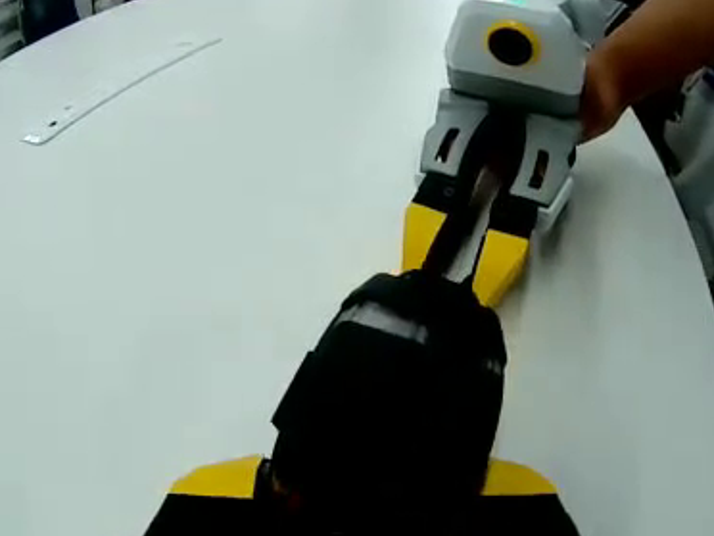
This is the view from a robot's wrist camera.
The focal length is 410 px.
- Not the pixel distance, the real one: how far is the spot at [231, 152] from the spot at [555, 296], in centimeters? Digits only.
= 23.2
- Not the pixel distance, the real one: how far is the spot at [100, 223] from the spot at [202, 341], in centimeters? Digits only.
= 11.8
- Not the pixel distance, the real one: how far is the spot at [95, 394] from the spot at [618, 312], in centimeters? Digits only.
= 27.5
- I need the depth offset of the spot at [534, 358] relative to the spot at [95, 394], please. Measure in centimeters. Digits only.
= 3.1
- Compute the depth of the spot at [618, 312] in camera coordinates. Measure in centimeters. Digits only.
= 19.8
- Could you check if the spot at [100, 223] is closer to the camera than 50 cm? Return a boolean.
= True
